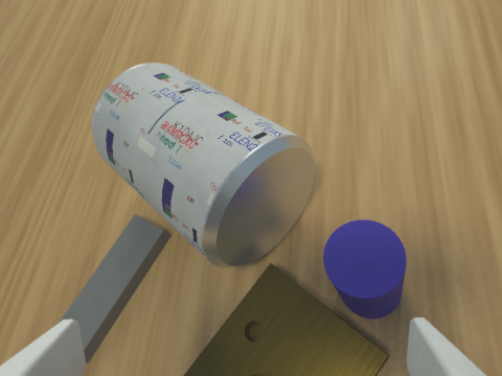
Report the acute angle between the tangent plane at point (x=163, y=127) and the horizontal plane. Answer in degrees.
8°
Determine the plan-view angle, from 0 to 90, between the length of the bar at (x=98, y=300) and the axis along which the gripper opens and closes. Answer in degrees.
59°
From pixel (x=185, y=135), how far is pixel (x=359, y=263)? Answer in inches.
4 inches
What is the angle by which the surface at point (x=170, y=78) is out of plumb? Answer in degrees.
56°
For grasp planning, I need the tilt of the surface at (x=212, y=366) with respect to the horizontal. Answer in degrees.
0°
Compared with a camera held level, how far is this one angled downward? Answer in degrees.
56°
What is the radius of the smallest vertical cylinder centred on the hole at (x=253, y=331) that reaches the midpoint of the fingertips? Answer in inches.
1 inch
